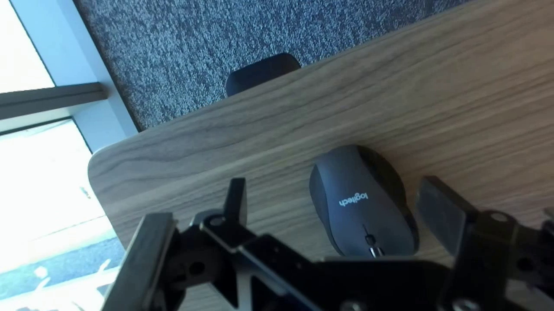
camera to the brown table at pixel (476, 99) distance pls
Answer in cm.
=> 22.7 centimetres.
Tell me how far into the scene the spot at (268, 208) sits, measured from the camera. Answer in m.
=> 0.279 metres.
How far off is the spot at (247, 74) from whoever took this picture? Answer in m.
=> 0.278 metres.
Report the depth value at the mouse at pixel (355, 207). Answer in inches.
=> 8.9 inches.
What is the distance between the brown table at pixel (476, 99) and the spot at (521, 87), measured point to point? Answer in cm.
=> 2.9 centimetres.
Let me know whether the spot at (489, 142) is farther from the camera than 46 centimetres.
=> No.
